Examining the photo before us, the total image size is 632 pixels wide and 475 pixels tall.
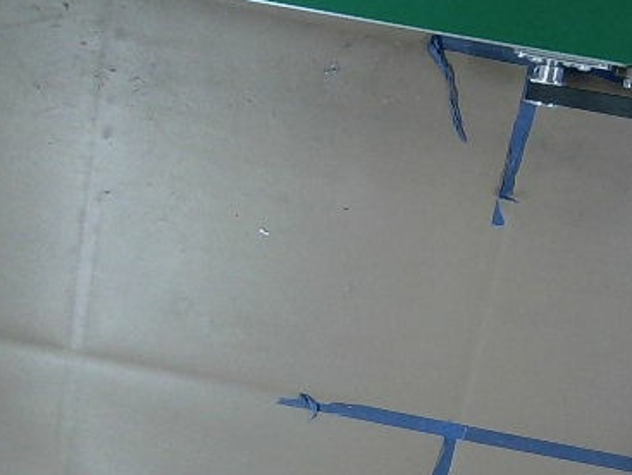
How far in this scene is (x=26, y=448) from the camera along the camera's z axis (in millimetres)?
551

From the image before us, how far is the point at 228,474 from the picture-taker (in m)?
0.537

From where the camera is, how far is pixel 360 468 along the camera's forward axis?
52.5cm

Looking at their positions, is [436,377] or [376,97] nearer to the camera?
[376,97]

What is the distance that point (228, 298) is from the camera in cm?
51.1

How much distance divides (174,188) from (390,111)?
140mm

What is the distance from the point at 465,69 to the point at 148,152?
19.7cm

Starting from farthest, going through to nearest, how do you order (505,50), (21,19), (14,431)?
(14,431) > (21,19) > (505,50)

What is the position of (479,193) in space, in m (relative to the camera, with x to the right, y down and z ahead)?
(0.098, -0.026, 0.476)

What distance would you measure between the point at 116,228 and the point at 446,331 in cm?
21.5

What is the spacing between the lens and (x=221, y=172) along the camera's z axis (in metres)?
0.493

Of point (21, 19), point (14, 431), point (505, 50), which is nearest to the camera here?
point (505, 50)

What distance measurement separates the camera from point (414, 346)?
19.77 inches

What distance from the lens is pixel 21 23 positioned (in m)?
0.488

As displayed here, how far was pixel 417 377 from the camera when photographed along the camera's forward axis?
0.506 metres

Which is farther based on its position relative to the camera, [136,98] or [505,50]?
[136,98]

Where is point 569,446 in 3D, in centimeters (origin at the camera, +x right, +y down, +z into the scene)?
(16.2, 13.4, 50.3)

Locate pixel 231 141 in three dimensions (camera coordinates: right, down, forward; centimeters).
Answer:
(-5.0, -5.8, 48.8)

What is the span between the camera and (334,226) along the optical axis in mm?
491

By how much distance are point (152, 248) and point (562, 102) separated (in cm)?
26.2

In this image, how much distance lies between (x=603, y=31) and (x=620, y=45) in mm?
11

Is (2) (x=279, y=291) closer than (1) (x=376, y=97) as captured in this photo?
No

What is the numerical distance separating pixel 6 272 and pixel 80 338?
0.201 ft
